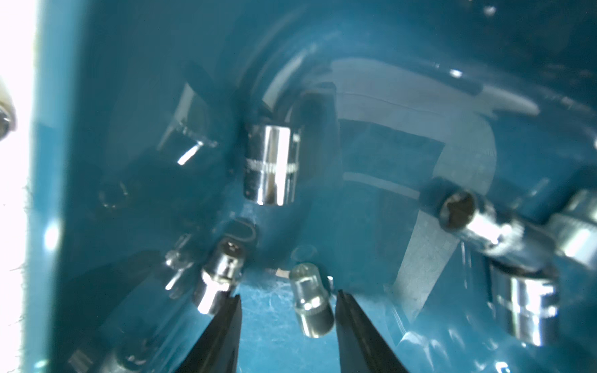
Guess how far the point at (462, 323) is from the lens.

It's 10.8 centimetres away.

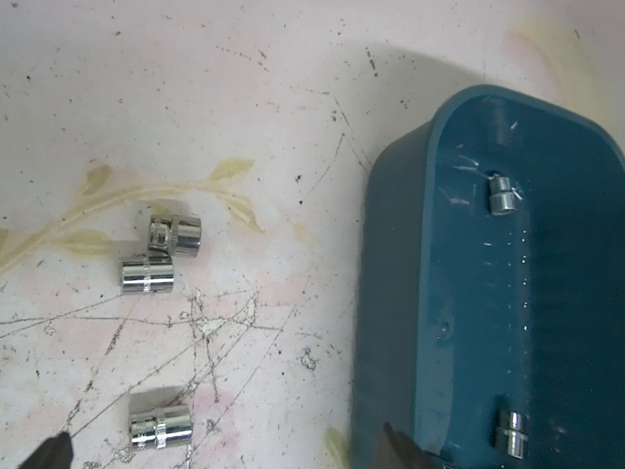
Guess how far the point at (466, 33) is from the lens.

It's 34.0 centimetres away.

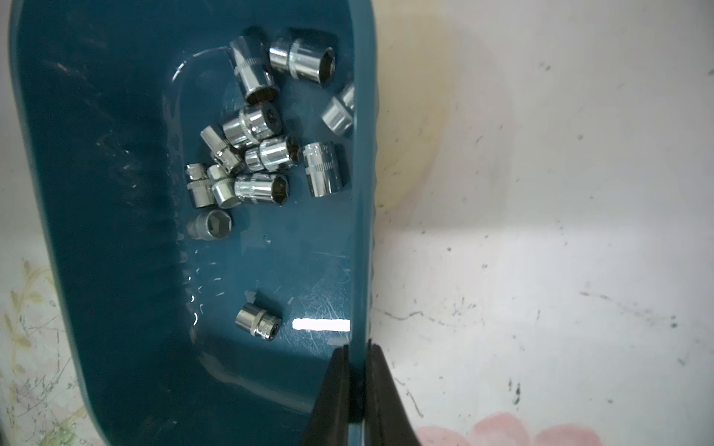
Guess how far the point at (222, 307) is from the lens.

It's 18.2 centimetres away.

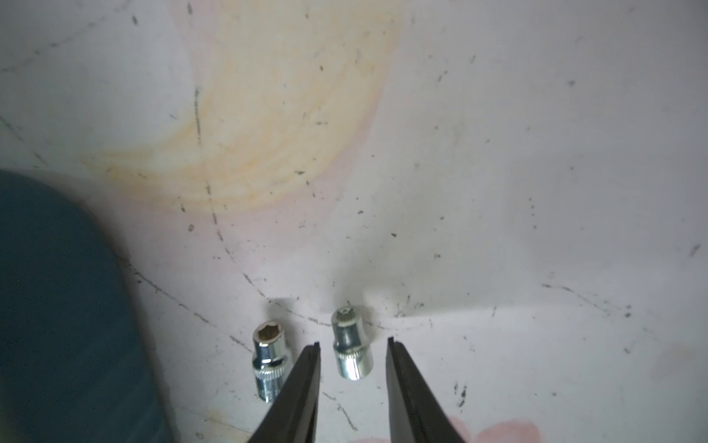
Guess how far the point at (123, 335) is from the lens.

It's 10.7 centimetres away.

